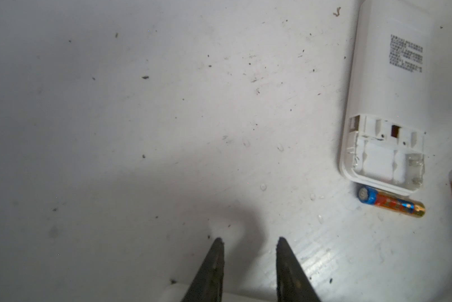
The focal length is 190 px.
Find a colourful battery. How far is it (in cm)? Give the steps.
Position in the image: (373, 196)
Opposite edges: (358, 192), (424, 212)
Span in pixels = √((424 − 358)² + (212 − 192)²) = 69 px
Physical span ≈ 4.4 cm
Depth = focal length × physical span ÷ span in pixels = 190 × 4.4 ÷ 69 = 12.1 cm
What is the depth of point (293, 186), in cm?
11.0
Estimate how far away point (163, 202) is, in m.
0.097
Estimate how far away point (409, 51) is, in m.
0.124
